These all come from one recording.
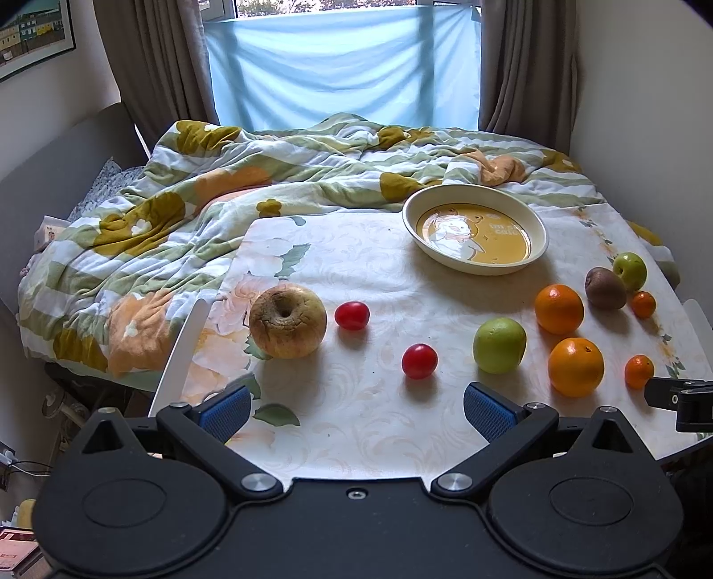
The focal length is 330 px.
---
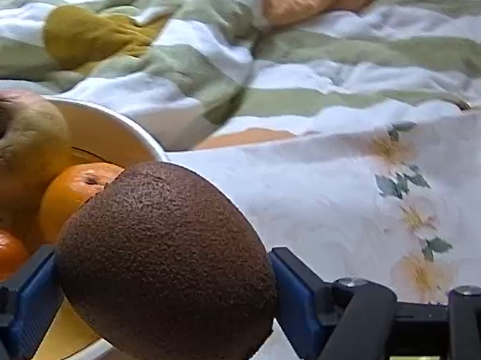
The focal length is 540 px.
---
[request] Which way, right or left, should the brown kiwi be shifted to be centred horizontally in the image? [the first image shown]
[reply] left
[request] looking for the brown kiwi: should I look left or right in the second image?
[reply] left
